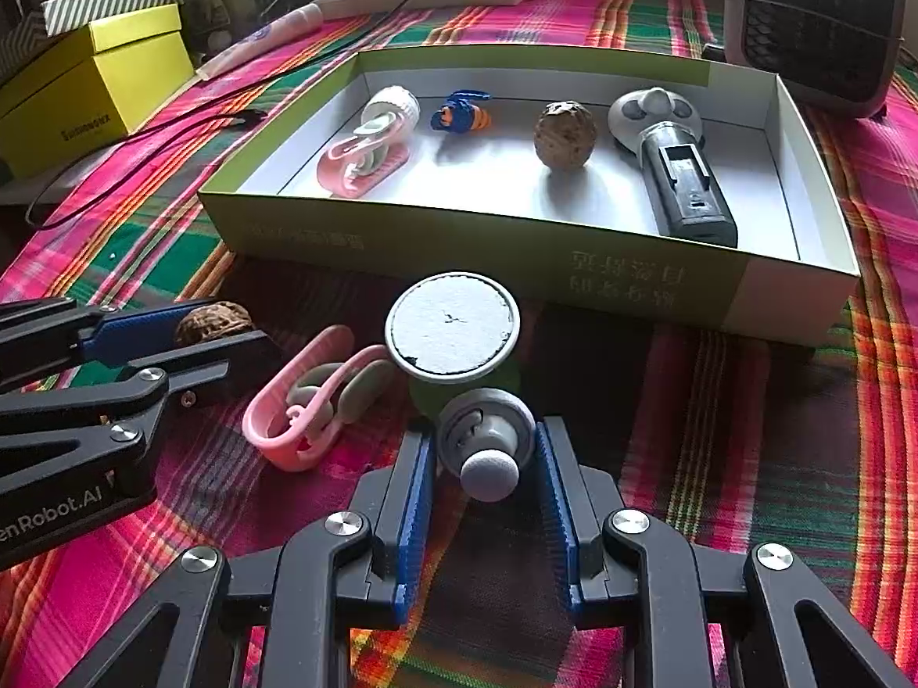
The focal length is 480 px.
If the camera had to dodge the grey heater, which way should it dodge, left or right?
left
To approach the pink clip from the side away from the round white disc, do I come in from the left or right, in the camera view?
left
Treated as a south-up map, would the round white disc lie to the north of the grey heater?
yes
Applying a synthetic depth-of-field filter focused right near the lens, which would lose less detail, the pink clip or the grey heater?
the pink clip
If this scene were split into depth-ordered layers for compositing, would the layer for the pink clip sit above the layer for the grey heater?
yes
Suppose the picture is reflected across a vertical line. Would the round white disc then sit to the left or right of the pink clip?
left
